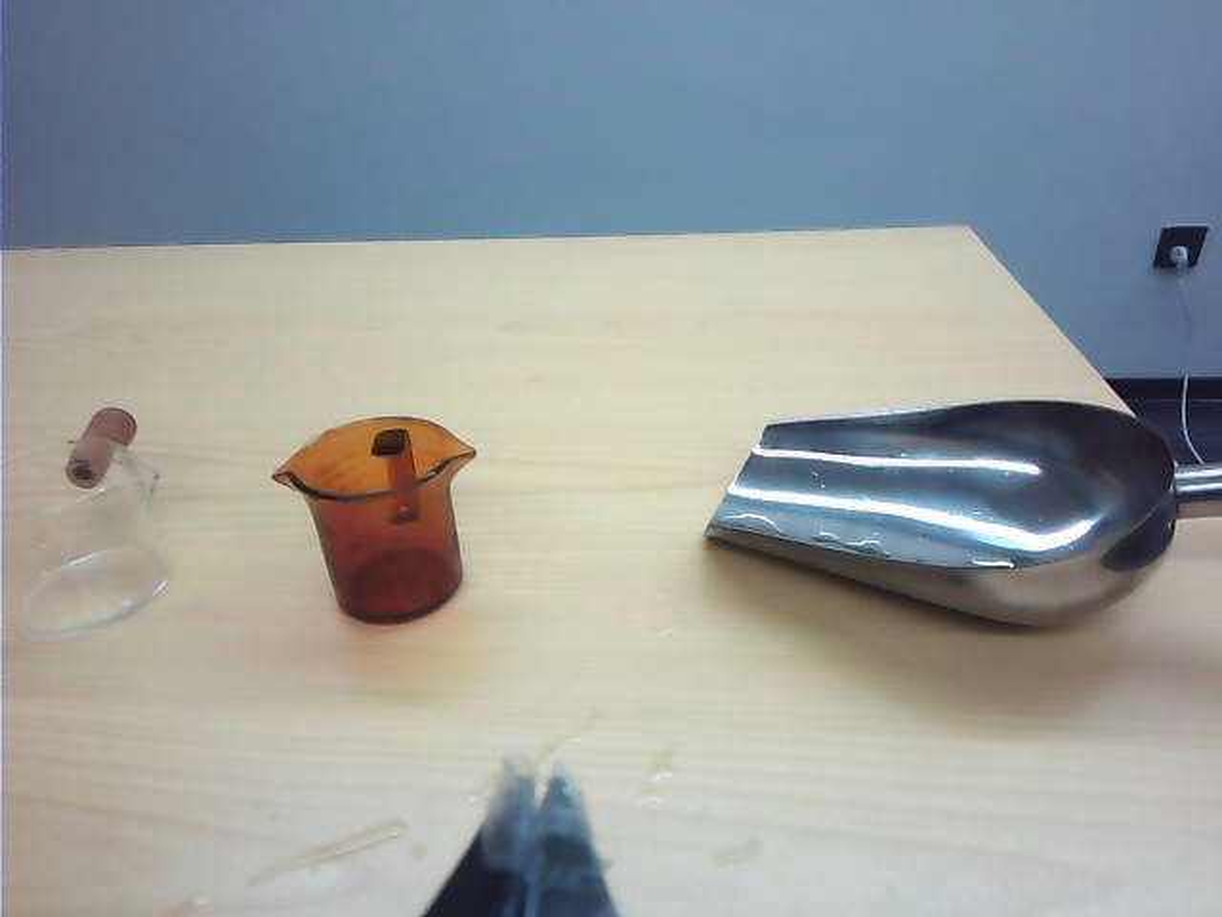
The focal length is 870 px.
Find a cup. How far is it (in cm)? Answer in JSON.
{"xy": [384, 518], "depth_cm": 30.5}
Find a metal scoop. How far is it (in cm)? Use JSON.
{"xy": [955, 505], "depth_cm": 34.7}
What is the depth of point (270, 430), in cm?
46.7
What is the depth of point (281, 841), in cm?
25.3
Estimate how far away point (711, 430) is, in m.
0.447
